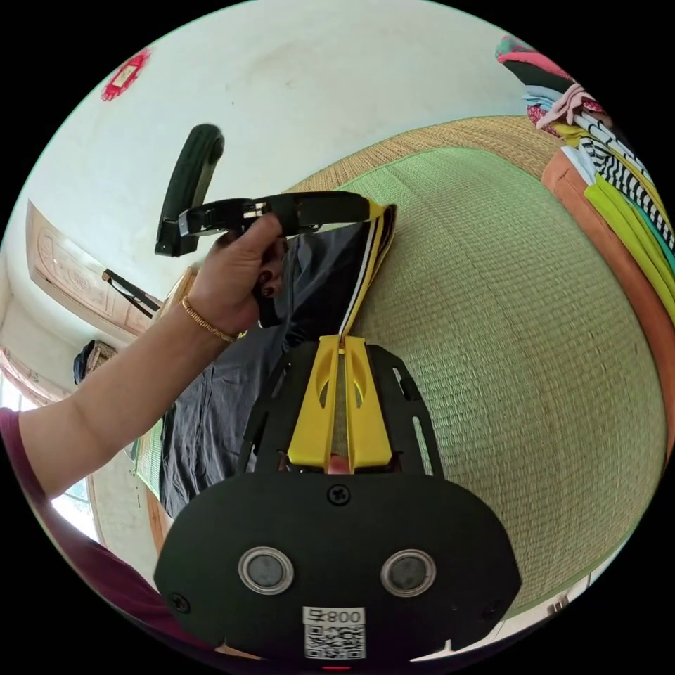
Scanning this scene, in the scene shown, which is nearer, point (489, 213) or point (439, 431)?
point (439, 431)

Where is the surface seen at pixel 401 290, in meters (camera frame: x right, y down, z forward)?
(0.066, -0.057, 0.205)

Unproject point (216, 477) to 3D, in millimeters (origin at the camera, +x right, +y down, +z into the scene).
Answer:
(-194, 212, 230)

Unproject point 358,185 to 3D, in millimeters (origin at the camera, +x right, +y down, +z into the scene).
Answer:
(41, -354, 364)

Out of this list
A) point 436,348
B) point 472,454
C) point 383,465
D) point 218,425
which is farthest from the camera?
point 218,425

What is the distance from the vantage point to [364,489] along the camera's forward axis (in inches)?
1.79

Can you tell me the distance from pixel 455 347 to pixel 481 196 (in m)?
0.244

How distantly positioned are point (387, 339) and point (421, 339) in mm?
34

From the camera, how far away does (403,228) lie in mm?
242

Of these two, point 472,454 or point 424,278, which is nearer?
point 472,454

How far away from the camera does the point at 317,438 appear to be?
0.065 meters

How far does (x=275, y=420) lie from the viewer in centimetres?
7.0

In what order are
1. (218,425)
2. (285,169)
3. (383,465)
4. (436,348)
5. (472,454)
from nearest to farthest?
1. (383,465)
2. (472,454)
3. (436,348)
4. (218,425)
5. (285,169)

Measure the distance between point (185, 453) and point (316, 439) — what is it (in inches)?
17.98

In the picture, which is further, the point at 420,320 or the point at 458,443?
the point at 420,320

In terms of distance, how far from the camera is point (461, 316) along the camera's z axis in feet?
0.522

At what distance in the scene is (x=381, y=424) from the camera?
70mm

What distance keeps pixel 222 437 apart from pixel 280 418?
0.915ft

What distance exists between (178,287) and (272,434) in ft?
3.420

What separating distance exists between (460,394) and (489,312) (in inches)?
3.10

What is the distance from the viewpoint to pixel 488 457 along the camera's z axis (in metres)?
0.102

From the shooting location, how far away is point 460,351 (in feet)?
0.486

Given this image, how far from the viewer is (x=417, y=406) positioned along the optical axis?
0.076 m
